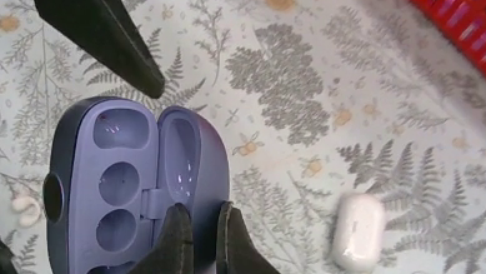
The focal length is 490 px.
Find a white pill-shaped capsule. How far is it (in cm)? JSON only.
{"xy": [360, 214], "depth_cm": 41.2}
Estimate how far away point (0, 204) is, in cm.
43.4
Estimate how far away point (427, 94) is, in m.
0.475
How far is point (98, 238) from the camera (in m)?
0.145
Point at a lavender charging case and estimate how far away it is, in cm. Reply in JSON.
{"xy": [125, 167], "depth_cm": 14.8}
